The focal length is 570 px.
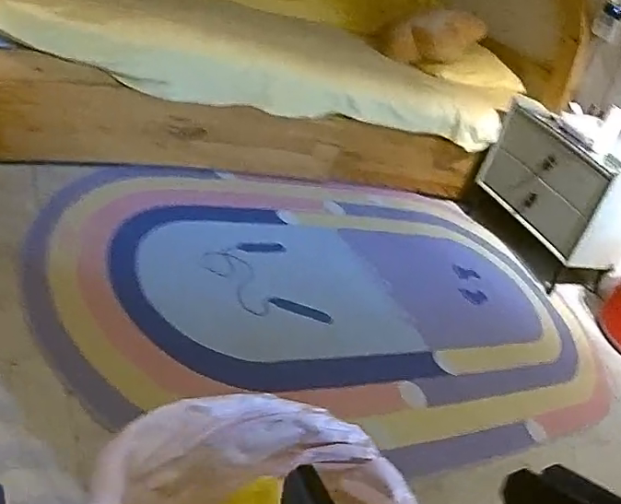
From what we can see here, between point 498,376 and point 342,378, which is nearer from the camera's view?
point 342,378

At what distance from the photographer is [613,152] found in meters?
1.74

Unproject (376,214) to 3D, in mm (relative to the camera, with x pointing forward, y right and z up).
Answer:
(1592, 187, 107)

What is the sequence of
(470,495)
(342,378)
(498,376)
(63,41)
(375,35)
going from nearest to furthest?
(470,495)
(342,378)
(63,41)
(498,376)
(375,35)

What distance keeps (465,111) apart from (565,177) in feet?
1.18

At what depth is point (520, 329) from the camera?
4.557 feet

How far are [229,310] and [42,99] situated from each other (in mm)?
639

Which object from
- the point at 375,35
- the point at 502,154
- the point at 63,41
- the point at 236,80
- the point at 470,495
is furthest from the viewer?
the point at 375,35

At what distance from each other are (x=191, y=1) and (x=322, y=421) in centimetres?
155.0

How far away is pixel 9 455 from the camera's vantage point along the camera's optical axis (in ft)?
0.65

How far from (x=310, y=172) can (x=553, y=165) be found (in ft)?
2.45

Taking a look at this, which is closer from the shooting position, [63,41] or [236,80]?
[63,41]

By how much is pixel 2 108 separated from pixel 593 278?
1824 mm

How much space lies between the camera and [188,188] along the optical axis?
1335mm

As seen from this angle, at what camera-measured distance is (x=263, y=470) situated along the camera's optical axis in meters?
0.50

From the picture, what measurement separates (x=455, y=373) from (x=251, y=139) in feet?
2.48

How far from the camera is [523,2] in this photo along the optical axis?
2.05 metres

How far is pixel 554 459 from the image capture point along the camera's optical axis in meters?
1.03

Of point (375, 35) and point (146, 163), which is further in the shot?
point (375, 35)

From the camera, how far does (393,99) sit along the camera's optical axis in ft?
5.14

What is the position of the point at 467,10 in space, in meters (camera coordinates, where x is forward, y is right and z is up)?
(2.310, 0.753, 1.066)

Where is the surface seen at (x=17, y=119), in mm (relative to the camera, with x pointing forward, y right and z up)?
(1129, -630, 320)

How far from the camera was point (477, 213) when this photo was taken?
6.223ft
